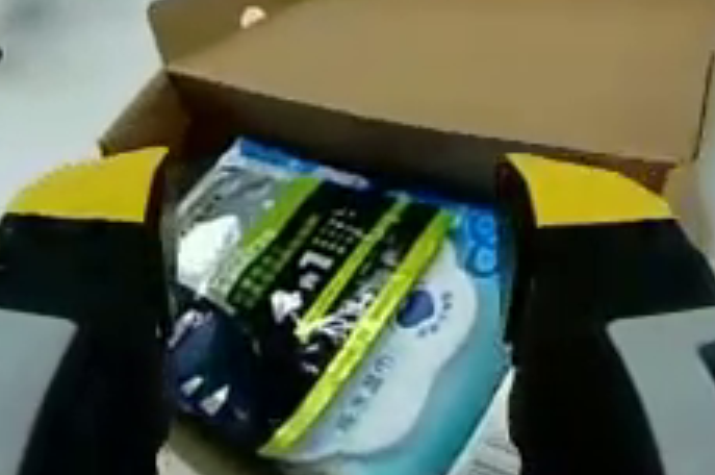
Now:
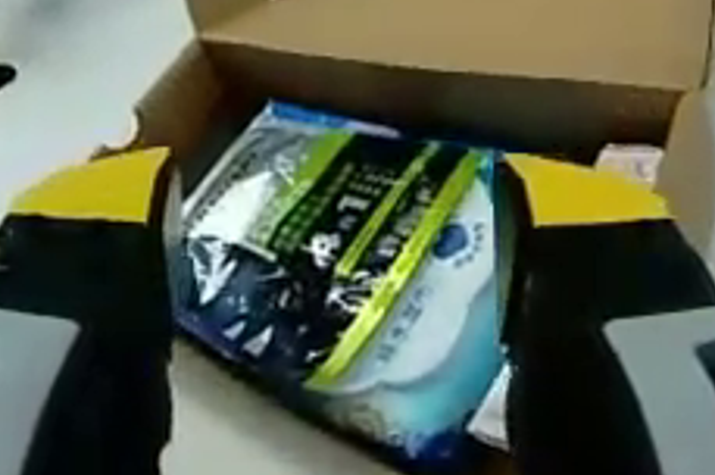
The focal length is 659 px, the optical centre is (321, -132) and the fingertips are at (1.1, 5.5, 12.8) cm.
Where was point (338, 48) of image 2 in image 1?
[308, 89]
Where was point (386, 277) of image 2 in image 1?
[346, 343]
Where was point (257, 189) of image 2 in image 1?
[220, 233]
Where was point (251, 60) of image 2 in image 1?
[219, 95]
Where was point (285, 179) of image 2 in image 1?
[249, 227]
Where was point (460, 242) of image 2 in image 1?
[426, 310]
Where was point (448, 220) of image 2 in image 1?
[414, 286]
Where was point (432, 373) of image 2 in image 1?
[393, 445]
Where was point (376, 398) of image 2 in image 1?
[334, 466]
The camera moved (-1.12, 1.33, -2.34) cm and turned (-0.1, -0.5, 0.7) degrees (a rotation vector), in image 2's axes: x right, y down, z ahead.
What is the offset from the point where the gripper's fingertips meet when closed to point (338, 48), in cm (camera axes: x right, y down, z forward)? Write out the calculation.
Same point in image 1: (308, 89)
Lens distortion: too large to triangulate
Depth by eye ~ 31.6 cm
Right of the camera ~ 0.9 cm
Down from the camera ~ 8.9 cm
From the fingertips = (right, down, depth) - fingertips = (0.9, 8.9, 31.6) - (1.1, 5.5, 12.8) = (-0.2, 3.4, 18.8) cm
Would closing now pinch that exact spot? no
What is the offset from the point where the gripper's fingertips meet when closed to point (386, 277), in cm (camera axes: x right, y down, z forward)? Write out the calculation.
Same point in image 1: (346, 343)
Lens distortion: too large to triangulate
Depth by eye ~ 20.7 cm
Right of the camera ~ 2.4 cm
Down from the camera ~ 15.0 cm
From the fingertips = (right, down, depth) - fingertips = (2.4, 15.0, 20.7) - (1.1, 5.5, 12.8) = (1.3, 9.5, 7.9) cm
Would closing now pinch that exact spot? no
